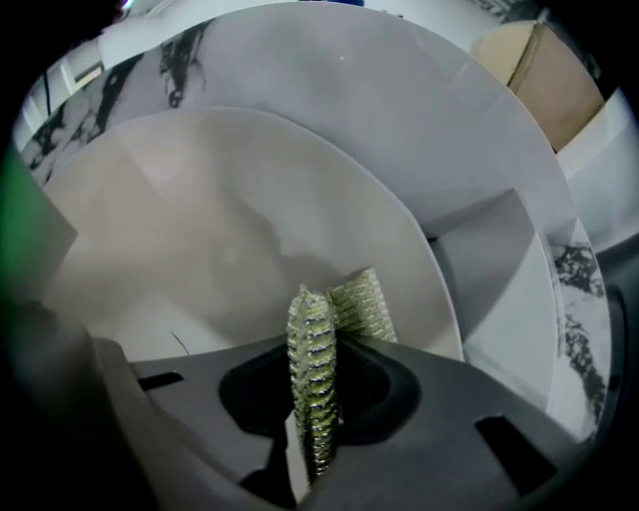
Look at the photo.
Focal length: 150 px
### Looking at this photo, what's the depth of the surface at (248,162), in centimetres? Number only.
10

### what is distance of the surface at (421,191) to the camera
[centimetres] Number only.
10

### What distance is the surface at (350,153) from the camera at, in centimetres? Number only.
10

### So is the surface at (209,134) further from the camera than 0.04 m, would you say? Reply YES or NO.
YES

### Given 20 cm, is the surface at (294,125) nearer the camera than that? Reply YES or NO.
YES

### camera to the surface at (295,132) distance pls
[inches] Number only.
4

